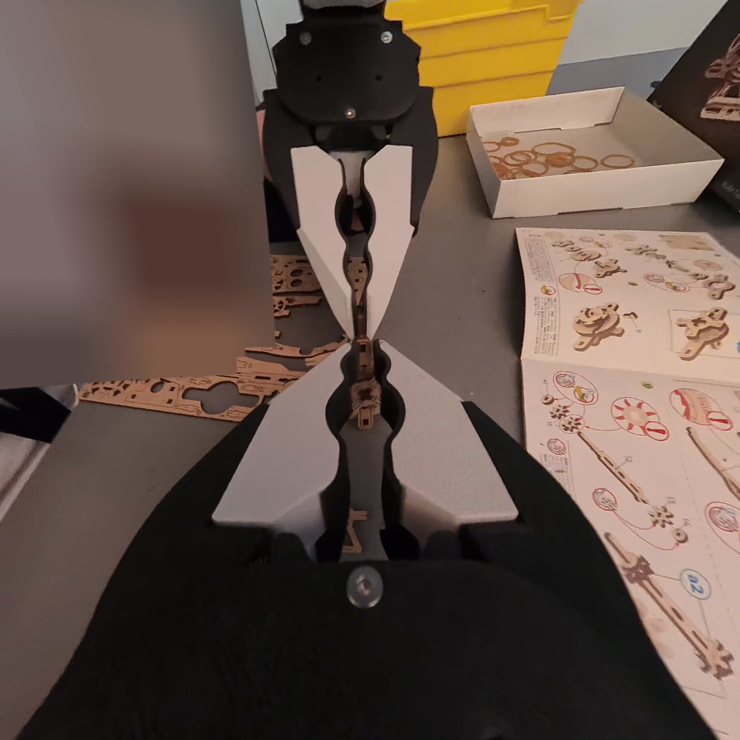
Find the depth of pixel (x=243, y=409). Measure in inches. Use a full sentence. Pixel (x=243, y=409) is at a depth of 7.7 in.
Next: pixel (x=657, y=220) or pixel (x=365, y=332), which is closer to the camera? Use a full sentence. Comparing pixel (x=657, y=220) with pixel (x=365, y=332), the nearer to the camera is pixel (x=365, y=332).
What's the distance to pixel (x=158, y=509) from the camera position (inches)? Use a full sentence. Pixel (x=158, y=509) is at a depth of 2.6 in.
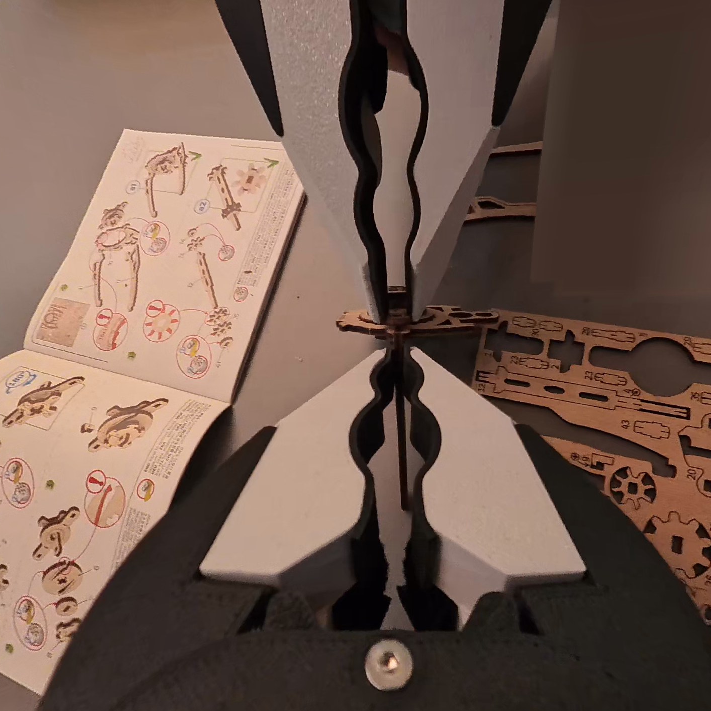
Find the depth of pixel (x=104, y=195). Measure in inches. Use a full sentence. Pixel (x=104, y=195) is at a depth of 11.1 in.
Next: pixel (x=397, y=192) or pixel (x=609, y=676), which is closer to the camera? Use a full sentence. Comparing pixel (x=397, y=192) with pixel (x=609, y=676), the nearer to the camera is pixel (x=609, y=676).
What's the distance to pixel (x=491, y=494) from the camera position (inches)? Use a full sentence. Pixel (x=491, y=494) is at a depth of 2.9 in.
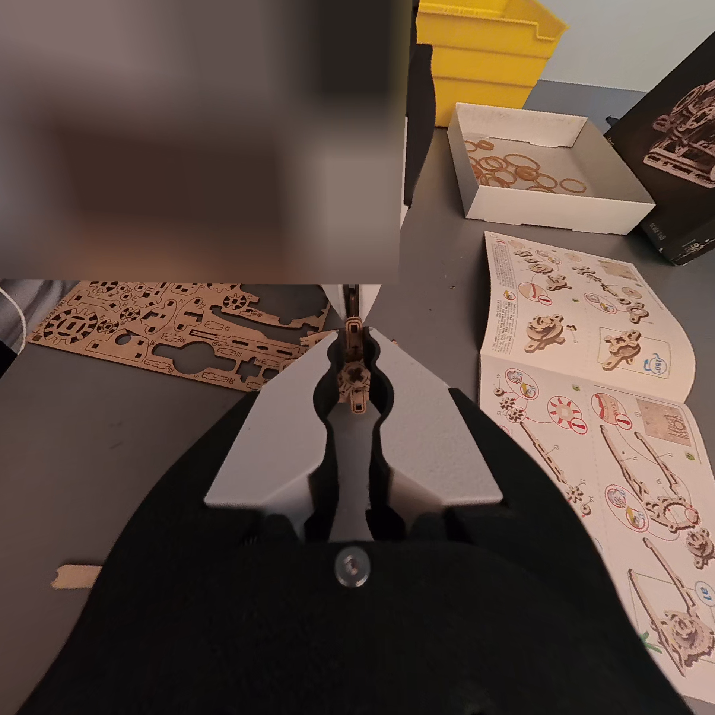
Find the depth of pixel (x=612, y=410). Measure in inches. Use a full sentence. Pixel (x=612, y=410) is at a depth of 7.8 in.
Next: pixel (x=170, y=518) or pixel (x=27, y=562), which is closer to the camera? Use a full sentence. Comparing pixel (x=170, y=518) with pixel (x=27, y=562), the nearer to the camera is pixel (x=170, y=518).
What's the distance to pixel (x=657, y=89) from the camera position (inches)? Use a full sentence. Pixel (x=657, y=89) is at a depth of 12.4 in.
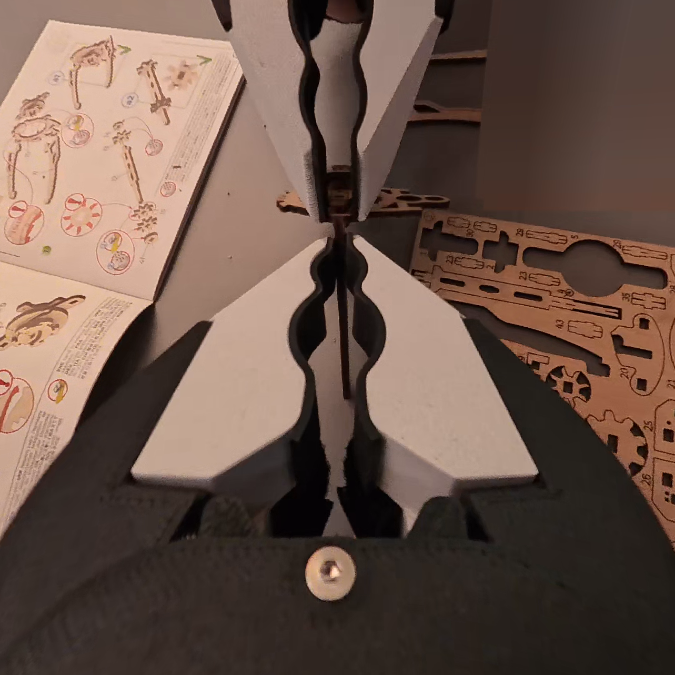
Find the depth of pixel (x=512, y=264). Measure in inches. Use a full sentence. Pixel (x=512, y=264) is at a depth of 7.0 in.
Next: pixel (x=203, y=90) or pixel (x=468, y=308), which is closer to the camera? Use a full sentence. Comparing pixel (x=203, y=90) with pixel (x=468, y=308), the nearer to the camera is pixel (x=468, y=308).
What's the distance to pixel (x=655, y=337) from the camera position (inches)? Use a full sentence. Pixel (x=655, y=337) is at a depth of 6.4 in.
